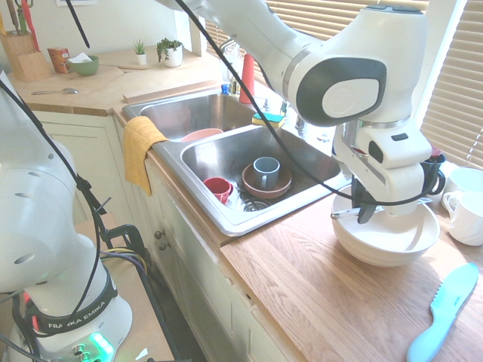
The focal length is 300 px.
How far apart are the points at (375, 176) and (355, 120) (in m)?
0.091
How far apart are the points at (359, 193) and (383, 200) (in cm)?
10.0
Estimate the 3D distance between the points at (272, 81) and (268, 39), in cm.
5.6
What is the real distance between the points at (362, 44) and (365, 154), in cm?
16.6
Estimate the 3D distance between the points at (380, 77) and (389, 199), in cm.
16.8
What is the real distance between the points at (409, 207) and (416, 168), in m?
0.058
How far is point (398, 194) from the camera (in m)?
0.393
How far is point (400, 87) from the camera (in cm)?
36.3
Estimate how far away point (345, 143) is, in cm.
51.5
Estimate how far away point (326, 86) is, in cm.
33.0
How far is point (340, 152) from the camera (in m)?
0.541
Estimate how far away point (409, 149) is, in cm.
37.5
